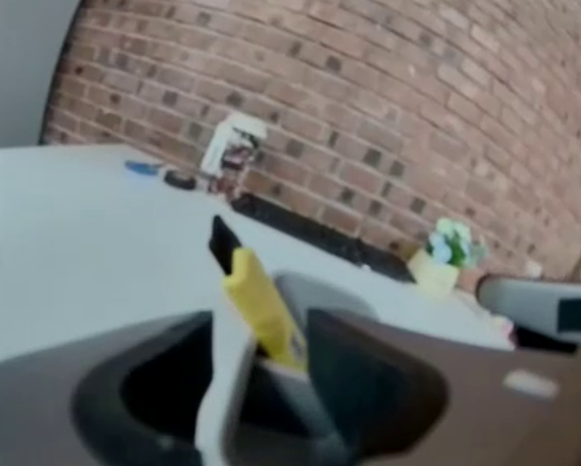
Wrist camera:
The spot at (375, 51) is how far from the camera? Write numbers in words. forty-seven centimetres
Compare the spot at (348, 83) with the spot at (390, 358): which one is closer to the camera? the spot at (390, 358)
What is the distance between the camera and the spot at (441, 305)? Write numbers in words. fifty centimetres
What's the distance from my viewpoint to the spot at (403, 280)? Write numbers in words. fifty centimetres
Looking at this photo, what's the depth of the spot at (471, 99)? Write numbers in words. fifty-one centimetres
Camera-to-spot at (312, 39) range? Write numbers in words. forty-six centimetres
